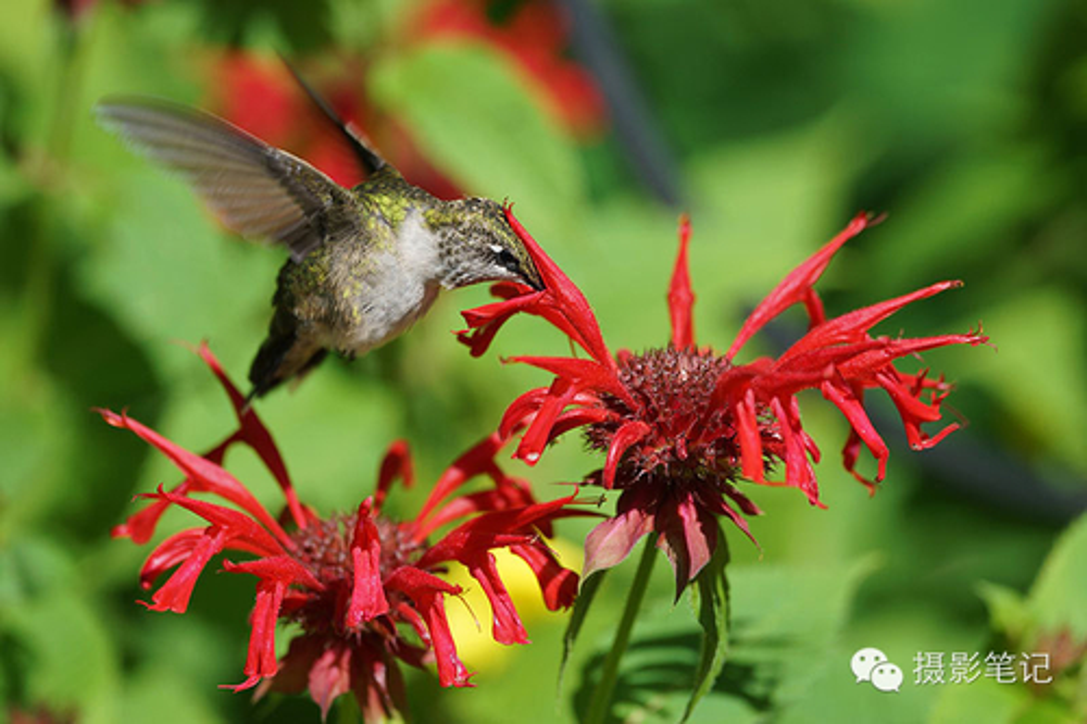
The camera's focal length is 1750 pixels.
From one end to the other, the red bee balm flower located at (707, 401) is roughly sixty-nine millimetres.
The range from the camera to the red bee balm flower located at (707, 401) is two hundred fifty-two millimetres.
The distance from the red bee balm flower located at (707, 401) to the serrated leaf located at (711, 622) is thirty-four millimetres.
